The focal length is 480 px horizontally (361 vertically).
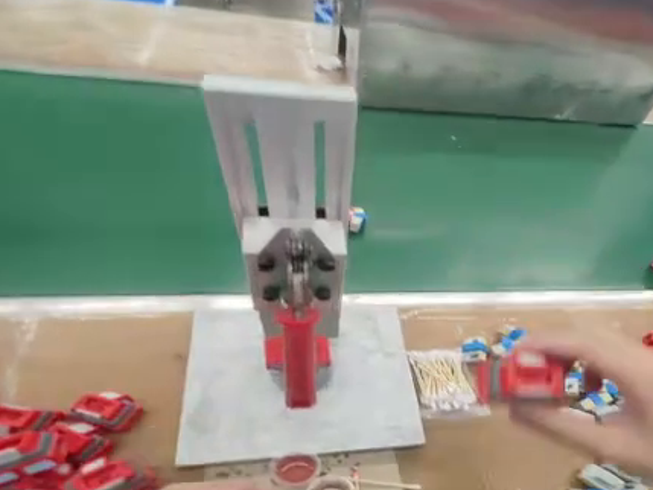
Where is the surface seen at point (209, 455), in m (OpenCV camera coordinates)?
(-0.093, 0.215, 0.357)

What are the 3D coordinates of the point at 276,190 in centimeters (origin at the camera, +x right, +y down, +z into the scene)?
(-2.6, -3.8, 30.6)

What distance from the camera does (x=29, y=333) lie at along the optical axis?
0.48m

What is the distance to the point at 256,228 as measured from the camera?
0.32 m

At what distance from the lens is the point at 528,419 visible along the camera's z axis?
0.22m

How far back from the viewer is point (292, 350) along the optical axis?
0.28 m

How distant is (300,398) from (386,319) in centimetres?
20.8

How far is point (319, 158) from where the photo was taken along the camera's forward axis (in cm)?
28.9

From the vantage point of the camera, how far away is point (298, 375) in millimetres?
283

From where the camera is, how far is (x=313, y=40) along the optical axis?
1174 millimetres

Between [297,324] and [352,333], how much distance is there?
204mm

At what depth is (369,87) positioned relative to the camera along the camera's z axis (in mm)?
886

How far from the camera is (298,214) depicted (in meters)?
0.32

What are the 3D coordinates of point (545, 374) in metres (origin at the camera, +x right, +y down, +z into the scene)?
(0.113, 0.088, 0.223)
